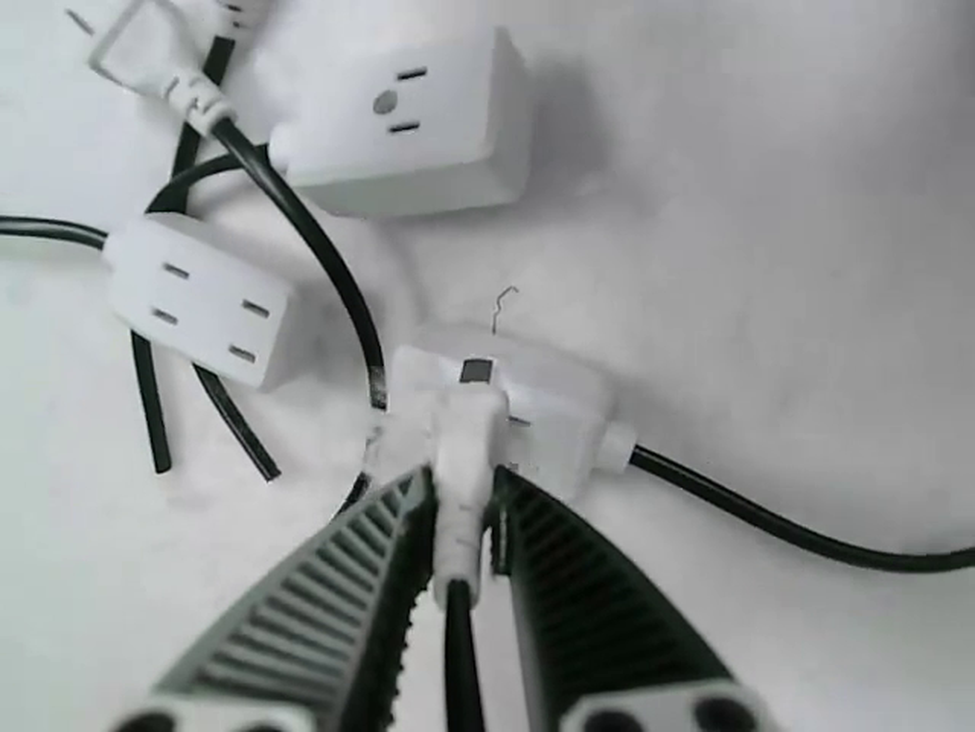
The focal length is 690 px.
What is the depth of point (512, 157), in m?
0.137
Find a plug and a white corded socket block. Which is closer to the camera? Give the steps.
Plug: at (188, 296), depth ≈ 17.0 cm
White corded socket block: at (412, 130), depth ≈ 13.7 cm
Comparison: 13.7 < 17.0
Answer: white corded socket block
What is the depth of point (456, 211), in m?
0.166
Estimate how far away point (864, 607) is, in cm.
15.9
